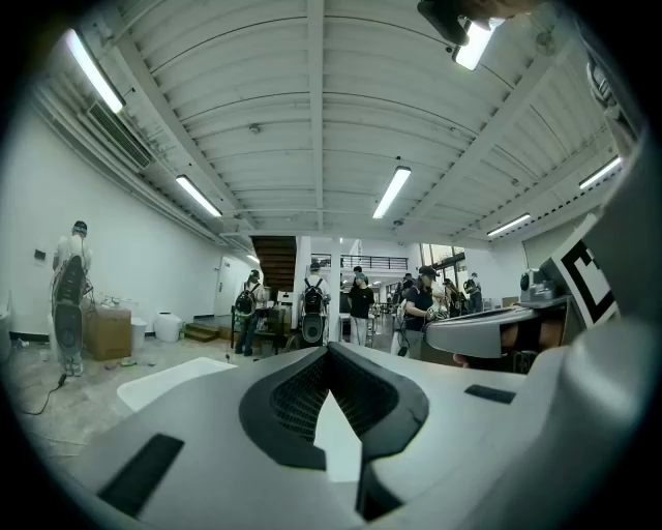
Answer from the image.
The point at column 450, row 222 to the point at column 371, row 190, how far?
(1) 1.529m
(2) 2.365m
2
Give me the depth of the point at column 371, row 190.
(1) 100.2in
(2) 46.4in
1
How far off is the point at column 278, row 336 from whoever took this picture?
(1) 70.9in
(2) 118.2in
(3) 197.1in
2
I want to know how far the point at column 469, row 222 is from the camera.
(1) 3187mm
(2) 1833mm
1
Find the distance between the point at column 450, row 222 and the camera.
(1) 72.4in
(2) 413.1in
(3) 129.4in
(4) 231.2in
3
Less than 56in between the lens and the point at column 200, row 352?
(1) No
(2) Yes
1
